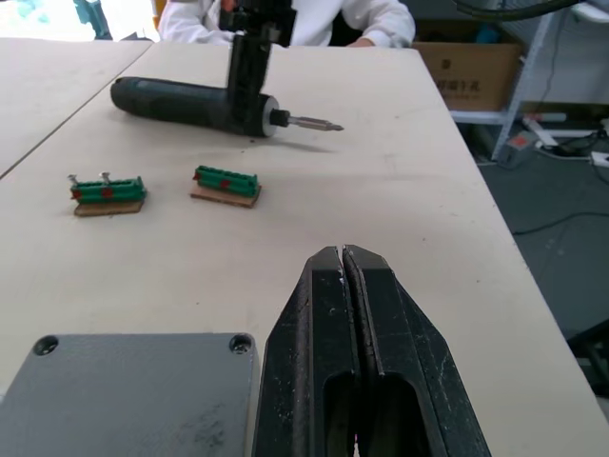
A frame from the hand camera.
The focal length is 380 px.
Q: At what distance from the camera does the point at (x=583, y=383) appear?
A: roughly 180 millimetres
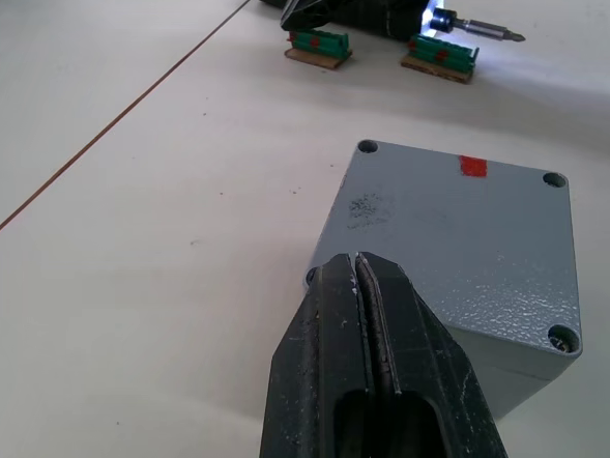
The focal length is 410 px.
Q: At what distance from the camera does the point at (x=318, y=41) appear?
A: roughly 284 millimetres
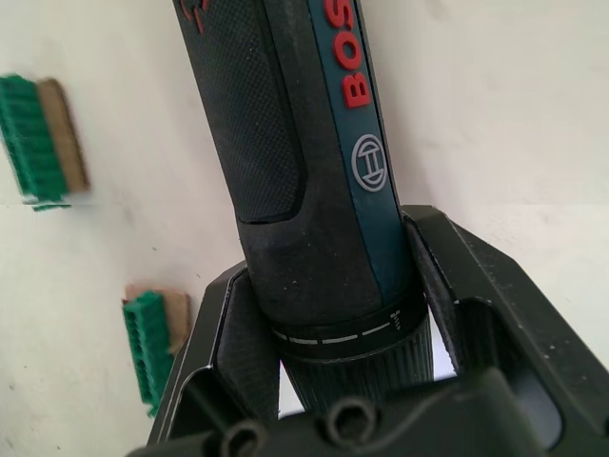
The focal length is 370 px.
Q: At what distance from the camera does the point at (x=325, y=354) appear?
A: roughly 76 millimetres
